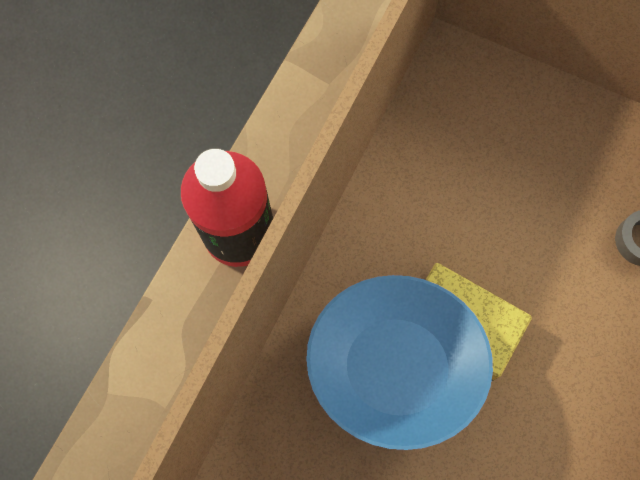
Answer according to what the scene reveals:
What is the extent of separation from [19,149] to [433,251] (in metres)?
1.166

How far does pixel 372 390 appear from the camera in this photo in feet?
2.155

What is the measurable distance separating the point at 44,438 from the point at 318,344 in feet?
3.249

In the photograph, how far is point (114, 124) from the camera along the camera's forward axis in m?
1.646

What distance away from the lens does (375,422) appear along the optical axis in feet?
2.088

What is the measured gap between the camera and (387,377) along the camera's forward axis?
66.3cm

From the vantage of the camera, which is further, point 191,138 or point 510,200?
point 191,138

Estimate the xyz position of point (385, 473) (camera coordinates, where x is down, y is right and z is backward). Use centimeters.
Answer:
(20.2, 5.7, -68.5)

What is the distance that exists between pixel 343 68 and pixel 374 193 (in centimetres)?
13.9

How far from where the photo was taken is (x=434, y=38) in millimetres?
808

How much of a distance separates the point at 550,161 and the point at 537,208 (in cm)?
5.1

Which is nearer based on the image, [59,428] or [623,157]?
[623,157]

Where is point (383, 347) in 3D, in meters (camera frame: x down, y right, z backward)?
(0.092, 0.054, -0.676)

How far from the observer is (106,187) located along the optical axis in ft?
5.269

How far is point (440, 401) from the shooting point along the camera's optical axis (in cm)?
65.0

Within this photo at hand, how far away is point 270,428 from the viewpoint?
69.8 cm

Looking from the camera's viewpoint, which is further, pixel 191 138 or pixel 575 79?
pixel 191 138

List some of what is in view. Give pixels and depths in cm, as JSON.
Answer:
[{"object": "bottle", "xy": [227, 205], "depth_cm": 62.1}]
